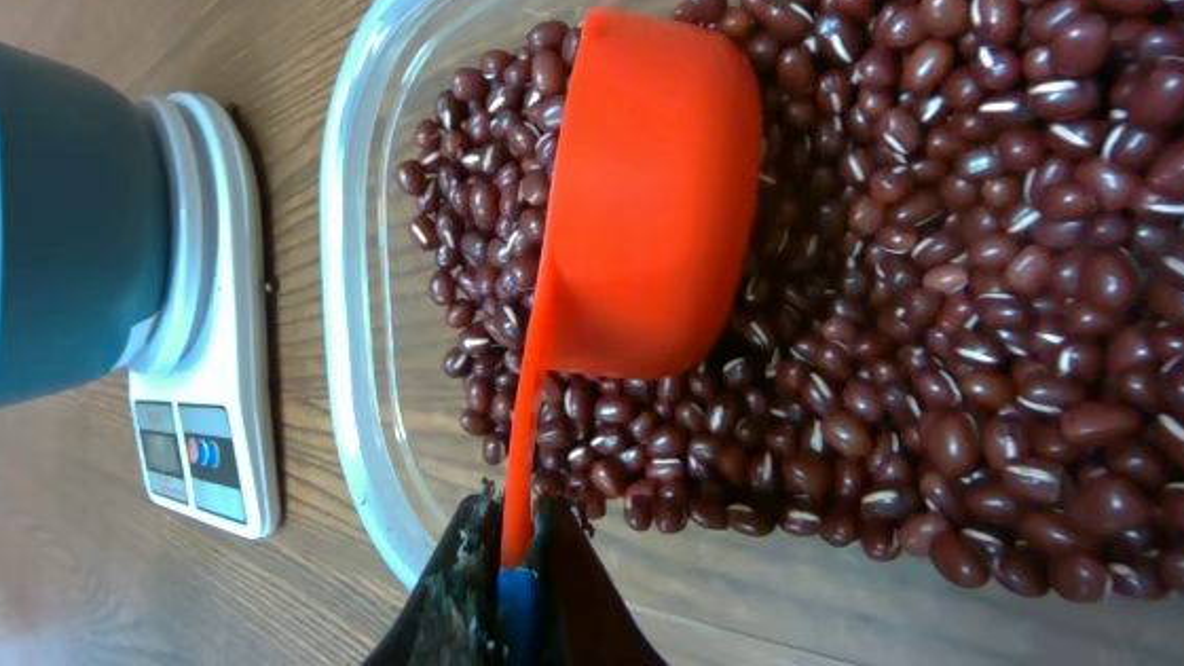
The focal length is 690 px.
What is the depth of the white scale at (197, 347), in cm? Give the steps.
True span ≈ 21.3 cm
Edges: (180, 93), (208, 524)
Span in pixels = sqrt((208 - 180)^2 + (524 - 93)^2) = 432 px
Distance from the camera = focal length * true span / span in pixels = 690 * 21.3 / 432 = 34.0 cm
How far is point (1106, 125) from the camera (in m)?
0.086
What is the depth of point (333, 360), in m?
0.137
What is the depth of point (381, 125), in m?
0.137
